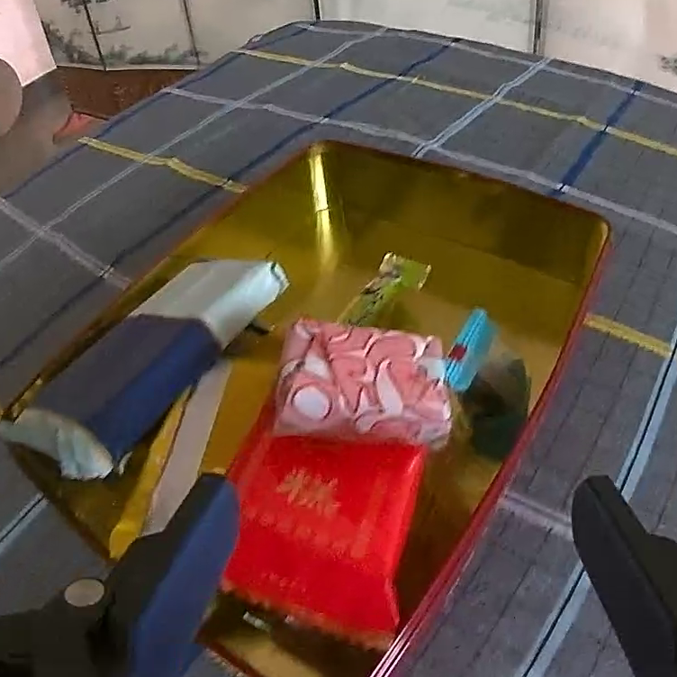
### If a crop box centered on the teal packet at 470,347 were slid until it was centered on the pink-patterned pack at 365,383, would it slide left or right?
left

### Would it be false to say the teal packet at 470,347 is to the right of the pink-patterned pack at 365,383 from the camera's view?
no

